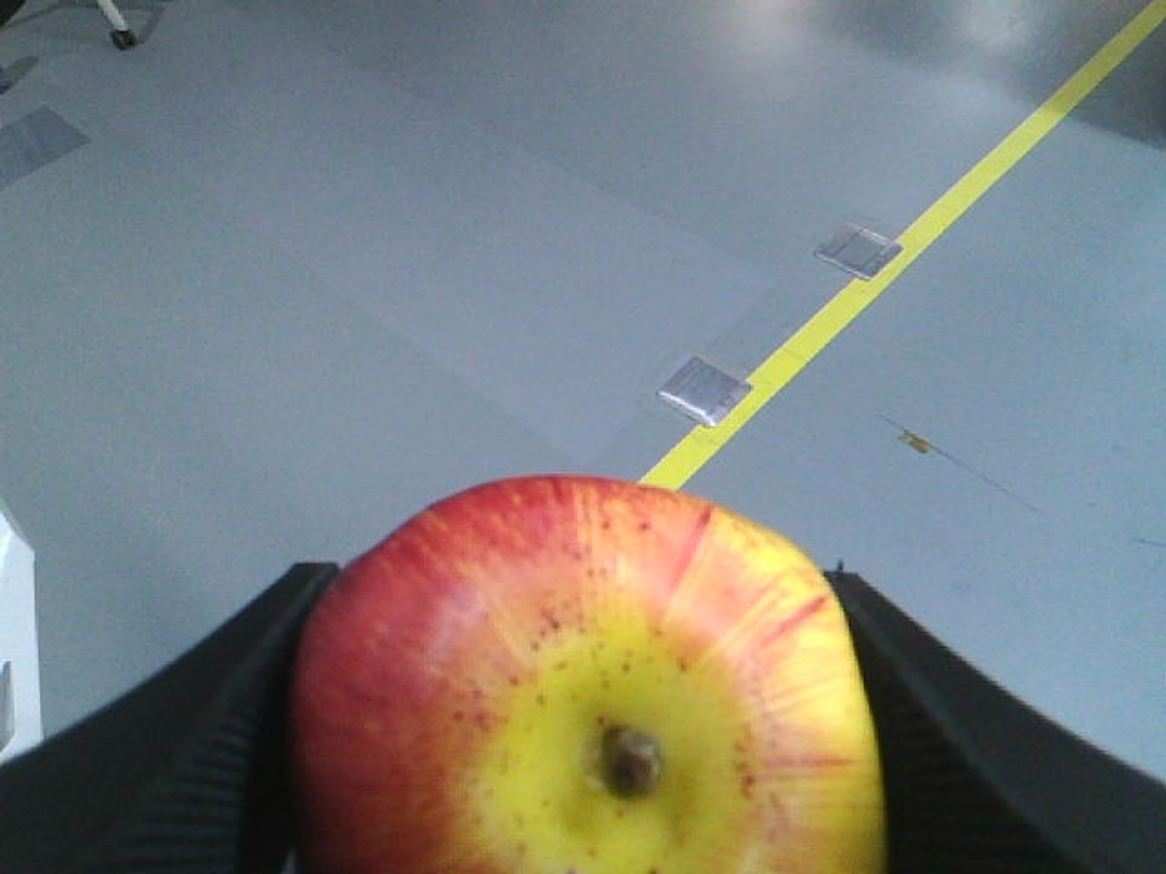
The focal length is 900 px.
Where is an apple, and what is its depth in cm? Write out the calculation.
Position in the image: (576, 674)
Opposite edges: (294, 674), (859, 674)
Span in the image = 859 − 294 = 565 px
True span ≈ 6.2 cm
Depth = focal length × true span ÷ span in the image = 900 × 6.2 ÷ 565 = 9.9 cm
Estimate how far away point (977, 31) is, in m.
2.11
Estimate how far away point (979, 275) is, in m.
1.59
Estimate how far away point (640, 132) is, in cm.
195.3
